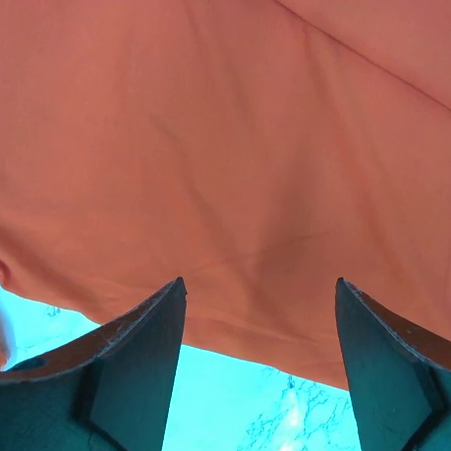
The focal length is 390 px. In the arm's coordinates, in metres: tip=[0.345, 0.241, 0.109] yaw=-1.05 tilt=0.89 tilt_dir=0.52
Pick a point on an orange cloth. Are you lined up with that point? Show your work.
Orange cloth: at (262, 151)
Where the gripper would land if lowered vertically: (261, 273)
Gap right in the image ≈ 0.002 m
Gap up in the image ≈ 0.076 m
Image right, in the arm's axes = (cos(yaw), sin(yaw)) = (cos(-1.05), sin(-1.05)) = (0.498, -0.867)
Image up, in the arm's axes = (-sin(yaw), cos(yaw)) = (0.867, 0.498)
Move = gap right × image right + gap up × image up = 0.002 × (0.498, -0.867) + 0.076 × (0.867, 0.498) = (0.067, 0.036) m
Target = tip + move = (0.345, 0.241) + (0.067, 0.036) = (0.412, 0.277) m
Length of the move = √(0.067² + 0.036²) = 0.076 m
Lined up (within 0.02 m)? 0.076 ≥ 0.02, so no
